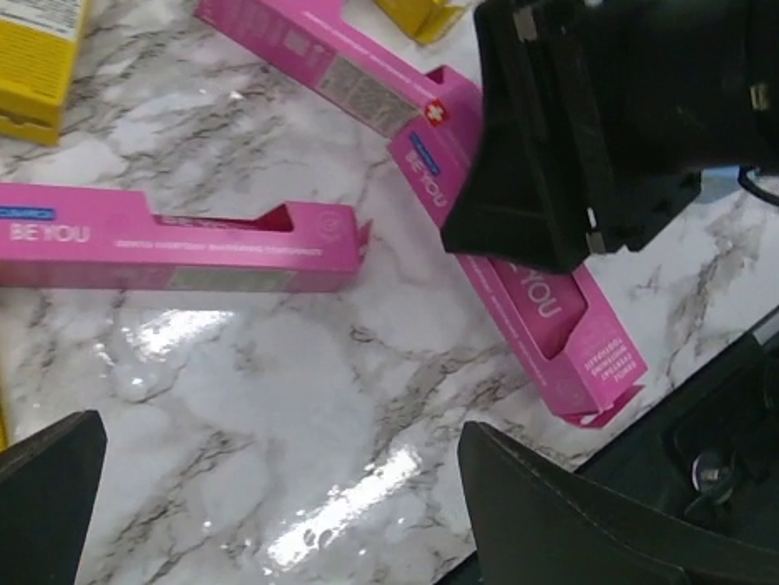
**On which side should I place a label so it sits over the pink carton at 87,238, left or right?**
left

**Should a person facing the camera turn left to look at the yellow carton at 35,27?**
no

